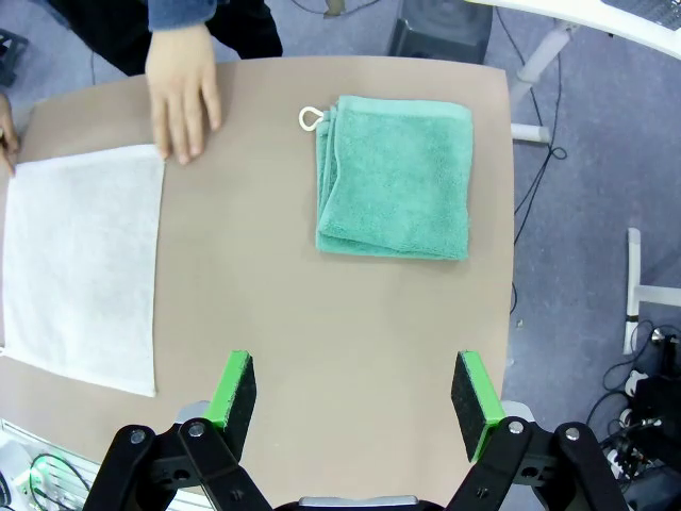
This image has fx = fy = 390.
Let me know the depth of the surface at (77, 194). (Unit: cm) Answer in JSON. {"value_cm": 47.5}
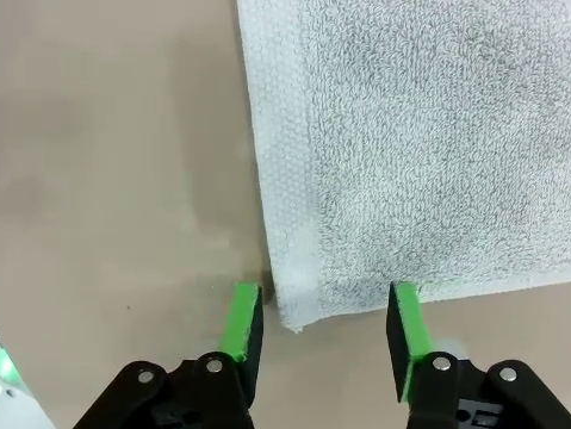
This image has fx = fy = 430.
Let me know the depth of the surface at (379, 137). (Unit: cm) Answer in JSON. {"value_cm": 13.4}
